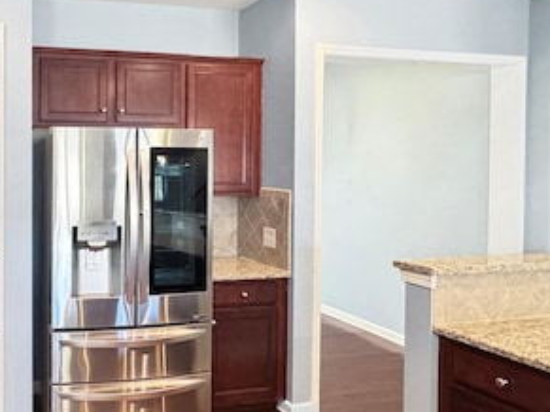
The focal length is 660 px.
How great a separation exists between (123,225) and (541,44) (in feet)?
9.61

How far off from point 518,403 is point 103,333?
80.1 inches

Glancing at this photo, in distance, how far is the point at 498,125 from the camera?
15.4ft

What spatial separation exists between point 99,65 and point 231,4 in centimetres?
112

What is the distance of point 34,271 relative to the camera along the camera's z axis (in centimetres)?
363

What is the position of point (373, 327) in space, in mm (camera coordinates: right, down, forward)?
(909, 1160, 6388)

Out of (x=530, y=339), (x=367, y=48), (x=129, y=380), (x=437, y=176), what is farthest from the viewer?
(x=437, y=176)

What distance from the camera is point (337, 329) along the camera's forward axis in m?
6.53

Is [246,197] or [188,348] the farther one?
[246,197]

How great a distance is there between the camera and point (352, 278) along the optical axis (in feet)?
22.3

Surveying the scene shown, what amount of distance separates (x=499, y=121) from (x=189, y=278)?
242 centimetres

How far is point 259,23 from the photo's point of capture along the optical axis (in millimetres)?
4550

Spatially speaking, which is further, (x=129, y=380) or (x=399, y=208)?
(x=399, y=208)

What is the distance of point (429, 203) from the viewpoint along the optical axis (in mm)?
5840

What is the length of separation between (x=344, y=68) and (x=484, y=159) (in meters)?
2.21

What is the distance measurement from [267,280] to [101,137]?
4.57 feet

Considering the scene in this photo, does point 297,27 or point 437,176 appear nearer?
point 297,27

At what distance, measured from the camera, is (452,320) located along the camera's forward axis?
277 centimetres

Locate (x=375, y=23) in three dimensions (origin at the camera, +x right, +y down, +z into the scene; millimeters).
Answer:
(603, -1126, 4256)

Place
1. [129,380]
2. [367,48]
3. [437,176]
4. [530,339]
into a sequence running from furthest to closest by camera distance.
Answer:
[437,176] → [367,48] → [129,380] → [530,339]

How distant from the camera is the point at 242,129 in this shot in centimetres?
447

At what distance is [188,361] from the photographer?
364 cm

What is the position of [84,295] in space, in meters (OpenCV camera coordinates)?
(-1.00, 0.47, 3.36)
